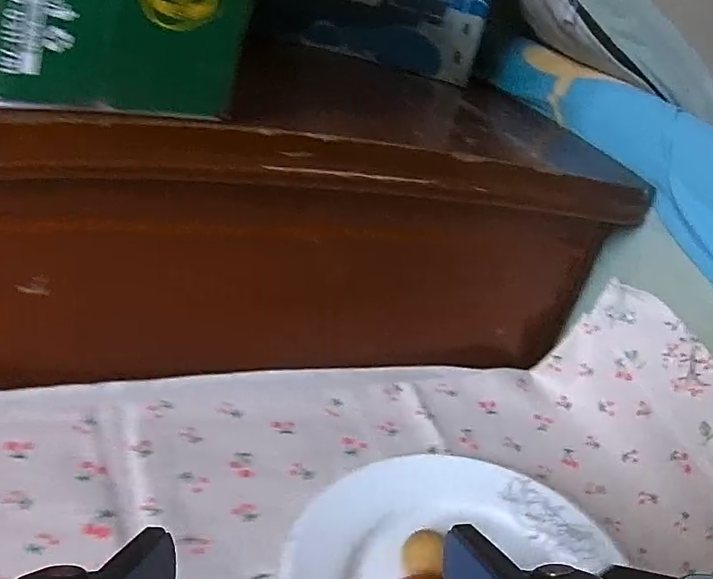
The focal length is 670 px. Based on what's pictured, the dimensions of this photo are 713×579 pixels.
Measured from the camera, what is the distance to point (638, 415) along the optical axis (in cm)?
43.5

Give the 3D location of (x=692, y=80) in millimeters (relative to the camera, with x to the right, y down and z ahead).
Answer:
(287, -187, 502)

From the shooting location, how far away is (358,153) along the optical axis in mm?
340

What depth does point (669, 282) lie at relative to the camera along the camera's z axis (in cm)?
43.4

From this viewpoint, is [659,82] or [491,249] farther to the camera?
[659,82]

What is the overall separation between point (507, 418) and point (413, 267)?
12.9cm

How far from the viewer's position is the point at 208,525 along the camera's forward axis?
12.25 inches

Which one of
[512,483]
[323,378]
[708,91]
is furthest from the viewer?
[708,91]

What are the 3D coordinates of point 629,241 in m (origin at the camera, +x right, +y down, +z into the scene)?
(0.205, -0.040, 0.472)

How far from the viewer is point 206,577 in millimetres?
285

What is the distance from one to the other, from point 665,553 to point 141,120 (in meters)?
0.40

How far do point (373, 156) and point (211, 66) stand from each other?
9.8 cm

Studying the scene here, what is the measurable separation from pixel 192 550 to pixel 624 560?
24.4cm

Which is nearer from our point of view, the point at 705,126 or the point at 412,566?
the point at 412,566

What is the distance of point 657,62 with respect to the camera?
0.49m

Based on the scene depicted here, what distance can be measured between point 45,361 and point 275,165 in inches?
6.83

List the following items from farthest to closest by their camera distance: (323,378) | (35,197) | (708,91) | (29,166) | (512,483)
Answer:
1. (708,91)
2. (323,378)
3. (512,483)
4. (35,197)
5. (29,166)

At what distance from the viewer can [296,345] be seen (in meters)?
0.42

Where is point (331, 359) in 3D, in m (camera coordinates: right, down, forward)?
(-0.016, 0.046, 0.439)

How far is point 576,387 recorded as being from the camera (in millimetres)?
481

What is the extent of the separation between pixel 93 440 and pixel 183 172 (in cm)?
15.2

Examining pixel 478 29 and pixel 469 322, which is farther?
pixel 478 29

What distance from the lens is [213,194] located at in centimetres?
33.7
